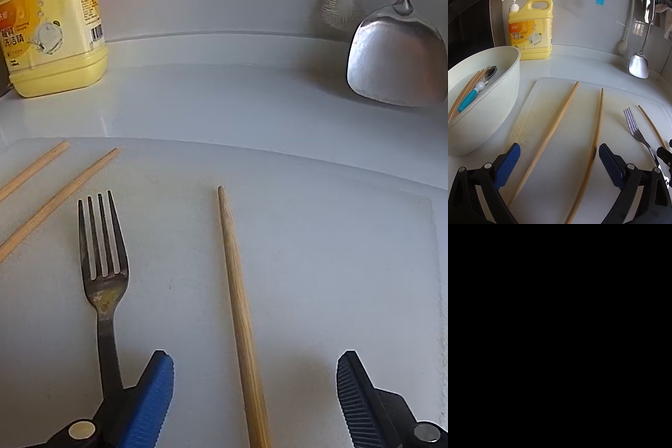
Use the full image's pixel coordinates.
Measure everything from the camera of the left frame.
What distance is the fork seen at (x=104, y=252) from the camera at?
Looks like 17.0 centimeters.
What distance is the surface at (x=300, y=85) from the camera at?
Looks like 33.7 centimeters.
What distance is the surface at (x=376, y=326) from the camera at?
Looks like 13.1 centimeters.
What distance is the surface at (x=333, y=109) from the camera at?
Looks like 29.4 centimeters.
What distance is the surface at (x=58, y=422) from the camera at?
Looks like 11.1 centimeters.
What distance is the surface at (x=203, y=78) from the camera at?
Looks like 36.7 centimeters.
